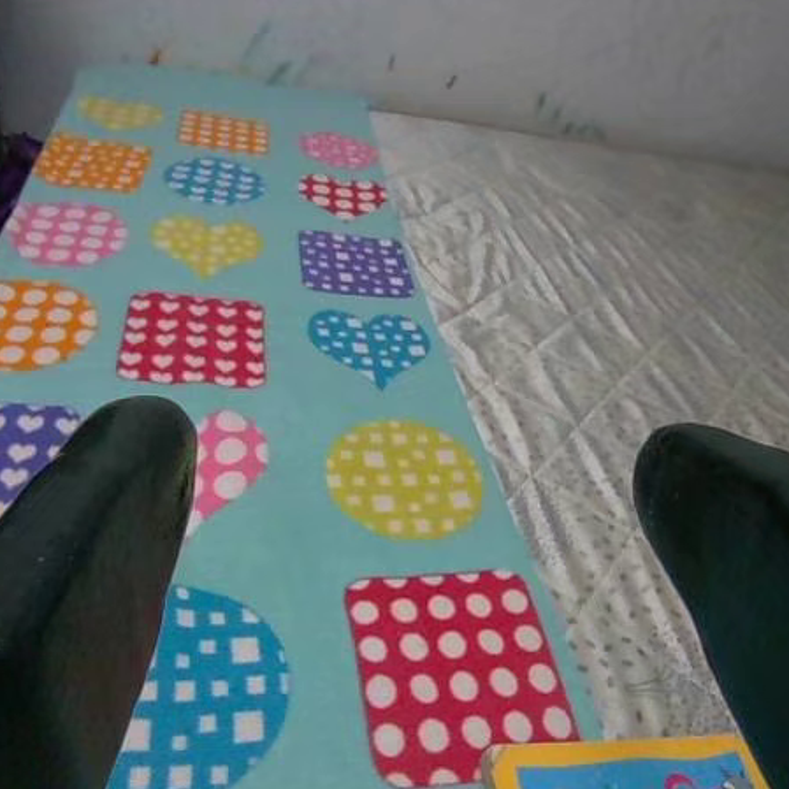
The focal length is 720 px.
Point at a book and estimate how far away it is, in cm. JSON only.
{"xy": [644, 777], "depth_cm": 43.6}
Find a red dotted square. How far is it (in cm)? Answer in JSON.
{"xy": [457, 670], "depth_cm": 47.0}
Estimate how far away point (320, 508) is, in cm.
55.9
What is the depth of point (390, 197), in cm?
102.3
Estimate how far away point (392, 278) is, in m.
0.850
